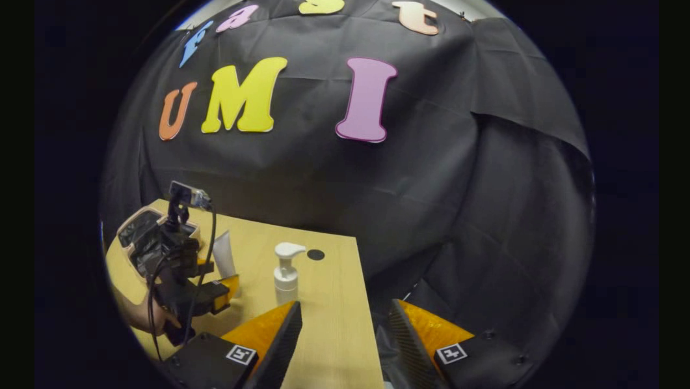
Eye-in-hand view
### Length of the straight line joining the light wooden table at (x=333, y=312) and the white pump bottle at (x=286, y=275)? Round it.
about 18 centimeters

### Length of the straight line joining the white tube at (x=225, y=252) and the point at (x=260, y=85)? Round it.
about 64 centimeters

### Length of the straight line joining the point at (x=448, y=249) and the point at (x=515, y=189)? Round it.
about 42 centimeters

